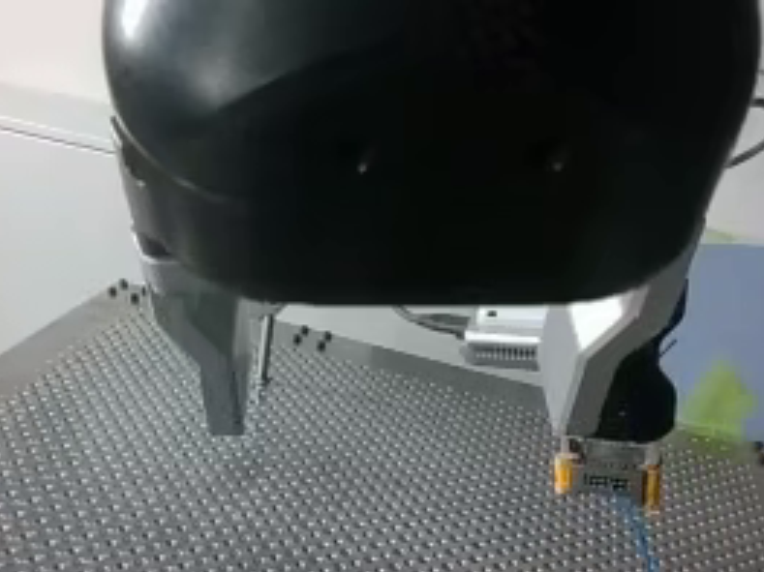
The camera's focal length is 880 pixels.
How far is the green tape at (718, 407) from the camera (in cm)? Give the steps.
Real span ~ 7.7 cm
Opposite edges: (706, 433), (736, 373)
Apparent span = sqrt((736 - 706)**2 + (433 - 373)**2) = 67 px
Distance = focal length * real span / apparent span = 880 * 7.7 / 67 = 101.1 cm
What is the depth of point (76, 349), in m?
0.94
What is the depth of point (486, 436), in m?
0.91
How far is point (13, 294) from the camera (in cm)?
182.0
